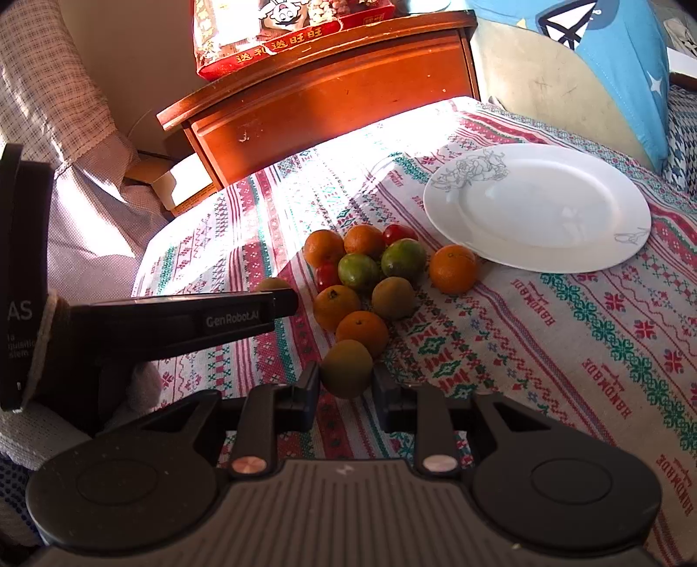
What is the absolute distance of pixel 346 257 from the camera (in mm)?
224

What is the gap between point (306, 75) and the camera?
0.366m

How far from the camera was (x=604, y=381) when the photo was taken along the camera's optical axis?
0.121 metres

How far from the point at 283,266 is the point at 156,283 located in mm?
179

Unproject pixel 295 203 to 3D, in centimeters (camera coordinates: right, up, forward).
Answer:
(-5.4, 9.9, 34.7)

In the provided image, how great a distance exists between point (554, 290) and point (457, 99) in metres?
0.398

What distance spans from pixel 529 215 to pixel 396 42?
0.332 meters

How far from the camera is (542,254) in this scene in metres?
0.184

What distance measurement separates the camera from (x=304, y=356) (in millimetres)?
205

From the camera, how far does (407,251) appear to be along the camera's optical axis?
0.676 ft

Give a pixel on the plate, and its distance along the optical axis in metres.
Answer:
(538, 204), 0.226 metres

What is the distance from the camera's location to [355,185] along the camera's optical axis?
33.8cm

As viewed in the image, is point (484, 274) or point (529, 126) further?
point (529, 126)

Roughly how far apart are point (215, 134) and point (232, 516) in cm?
46.2

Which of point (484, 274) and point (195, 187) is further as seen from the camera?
point (195, 187)

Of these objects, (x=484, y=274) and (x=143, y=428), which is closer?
(x=143, y=428)

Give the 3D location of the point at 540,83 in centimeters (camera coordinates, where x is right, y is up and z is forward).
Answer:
(25.5, 27.2, 29.6)

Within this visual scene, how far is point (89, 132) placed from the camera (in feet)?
1.333
